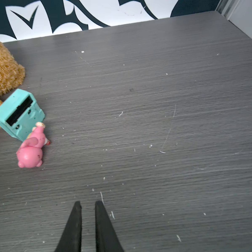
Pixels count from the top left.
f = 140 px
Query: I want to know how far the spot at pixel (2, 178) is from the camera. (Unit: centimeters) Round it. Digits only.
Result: 18
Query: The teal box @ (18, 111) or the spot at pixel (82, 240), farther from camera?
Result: teal box @ (18, 111)
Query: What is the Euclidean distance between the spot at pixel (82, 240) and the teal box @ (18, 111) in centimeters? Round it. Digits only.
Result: 20
